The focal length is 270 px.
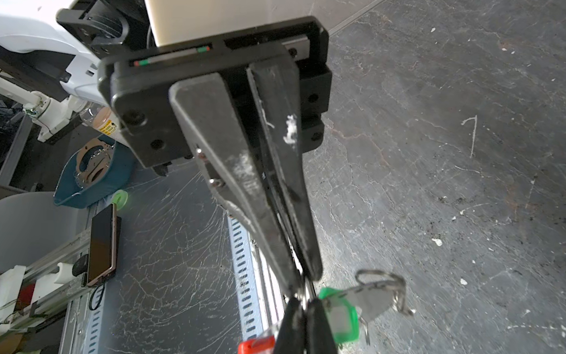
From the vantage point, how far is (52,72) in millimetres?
361

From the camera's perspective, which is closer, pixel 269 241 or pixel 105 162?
pixel 269 241

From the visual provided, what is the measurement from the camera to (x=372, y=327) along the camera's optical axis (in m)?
0.37

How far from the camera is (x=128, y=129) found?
115mm

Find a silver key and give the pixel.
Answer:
(374, 304)

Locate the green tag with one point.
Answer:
(341, 317)

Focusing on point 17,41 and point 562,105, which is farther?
point 562,105

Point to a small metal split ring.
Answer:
[381,282]

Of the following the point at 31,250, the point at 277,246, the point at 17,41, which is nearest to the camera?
the point at 277,246

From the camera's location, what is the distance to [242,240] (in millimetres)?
518

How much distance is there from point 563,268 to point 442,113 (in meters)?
0.24

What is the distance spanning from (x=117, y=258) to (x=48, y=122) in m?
0.76

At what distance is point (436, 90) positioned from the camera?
1.430 feet

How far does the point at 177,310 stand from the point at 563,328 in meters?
0.56

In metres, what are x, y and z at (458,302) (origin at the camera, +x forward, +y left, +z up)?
(0.327, -0.219, -0.145)

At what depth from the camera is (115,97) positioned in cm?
10.0

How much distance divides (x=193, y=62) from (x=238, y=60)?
0.058 ft

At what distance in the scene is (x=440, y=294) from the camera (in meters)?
0.34

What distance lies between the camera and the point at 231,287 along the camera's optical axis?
19.40 inches

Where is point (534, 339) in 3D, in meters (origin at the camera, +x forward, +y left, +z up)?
(0.284, -0.275, -0.165)
